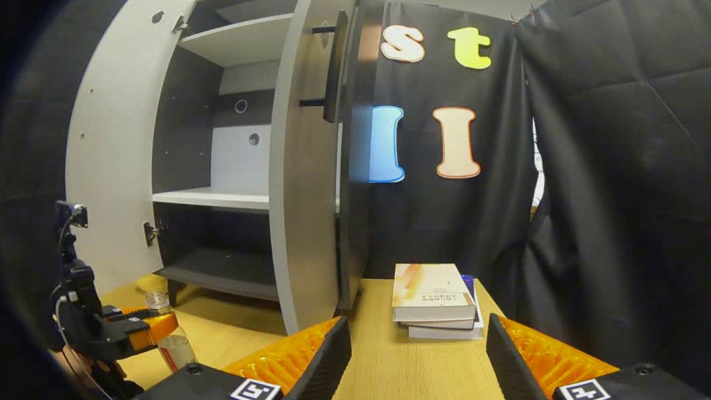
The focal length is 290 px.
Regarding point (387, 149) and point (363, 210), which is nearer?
point (363, 210)

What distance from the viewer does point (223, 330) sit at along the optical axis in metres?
0.551

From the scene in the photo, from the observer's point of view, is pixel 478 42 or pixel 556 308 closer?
pixel 556 308

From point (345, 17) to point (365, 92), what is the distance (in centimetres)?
33.1

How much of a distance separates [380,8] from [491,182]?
0.759 m

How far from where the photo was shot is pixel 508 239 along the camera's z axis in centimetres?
91.2

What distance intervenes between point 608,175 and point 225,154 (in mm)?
1128

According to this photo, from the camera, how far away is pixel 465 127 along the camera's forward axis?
93.2 centimetres

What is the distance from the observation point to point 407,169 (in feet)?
3.026

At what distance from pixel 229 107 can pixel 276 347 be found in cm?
87.7

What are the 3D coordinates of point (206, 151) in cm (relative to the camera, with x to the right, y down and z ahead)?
(-47.2, -16.6, 78.3)

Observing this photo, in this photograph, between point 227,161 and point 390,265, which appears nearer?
point 227,161

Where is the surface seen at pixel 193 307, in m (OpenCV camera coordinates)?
(-0.466, 0.323, 0.638)

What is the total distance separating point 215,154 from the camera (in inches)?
32.24

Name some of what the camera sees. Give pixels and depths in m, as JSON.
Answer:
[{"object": "bare table", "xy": [402, 399], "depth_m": 0.346}]

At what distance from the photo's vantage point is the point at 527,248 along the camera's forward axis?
0.903m

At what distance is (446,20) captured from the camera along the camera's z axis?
96.7cm

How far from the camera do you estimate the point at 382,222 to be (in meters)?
0.921
